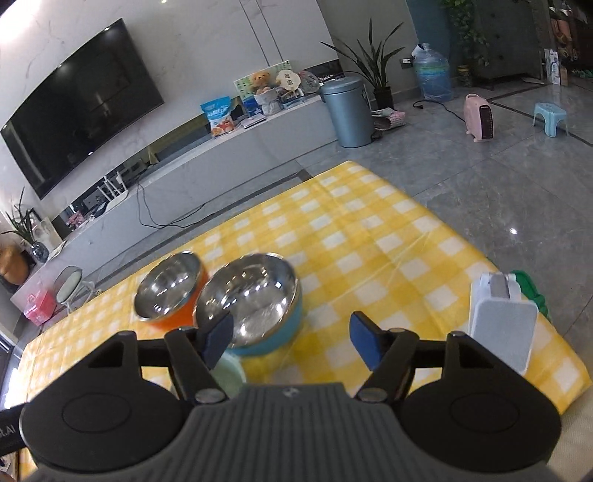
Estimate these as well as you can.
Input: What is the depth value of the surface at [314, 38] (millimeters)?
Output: The camera is separated from the surface at [314, 38] by 1419 mm.
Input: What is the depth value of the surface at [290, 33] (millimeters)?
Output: The camera is separated from the surface at [290, 33] by 1366 mm.
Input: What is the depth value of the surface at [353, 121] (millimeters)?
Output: The camera is separated from the surface at [353, 121] by 1382 mm.
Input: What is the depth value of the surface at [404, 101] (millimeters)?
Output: The camera is separated from the surface at [404, 101] by 1816 mm.
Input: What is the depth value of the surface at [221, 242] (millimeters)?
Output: The camera is separated from the surface at [221, 242] by 503 mm.
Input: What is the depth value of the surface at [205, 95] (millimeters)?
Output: The camera is separated from the surface at [205, 95] by 1473 mm.
